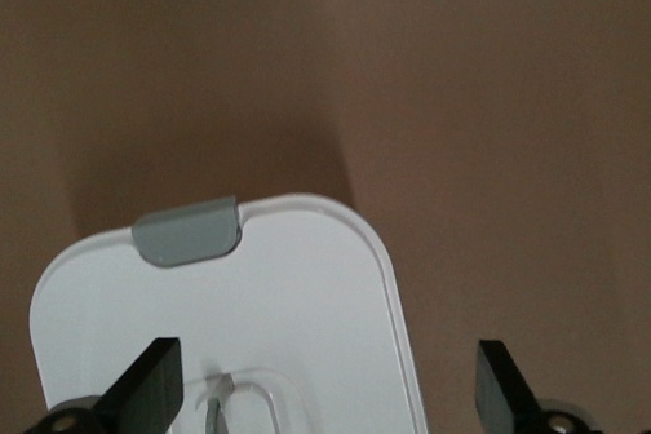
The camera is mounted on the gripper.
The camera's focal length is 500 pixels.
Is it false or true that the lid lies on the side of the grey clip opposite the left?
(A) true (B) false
A
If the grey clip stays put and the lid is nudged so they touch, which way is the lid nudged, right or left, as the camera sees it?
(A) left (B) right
A
